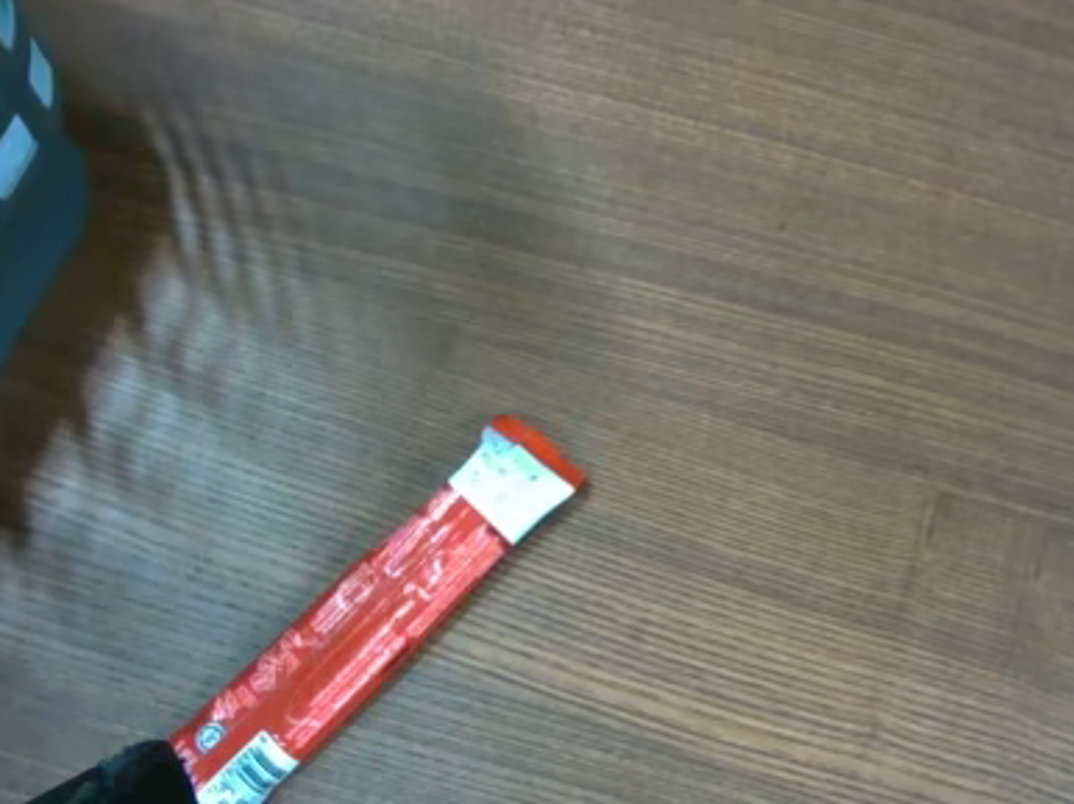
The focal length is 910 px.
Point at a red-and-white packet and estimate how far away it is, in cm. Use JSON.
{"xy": [287, 705], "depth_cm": 24.6}
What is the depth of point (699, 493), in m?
0.284
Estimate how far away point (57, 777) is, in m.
0.245
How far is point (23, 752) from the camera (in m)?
0.246
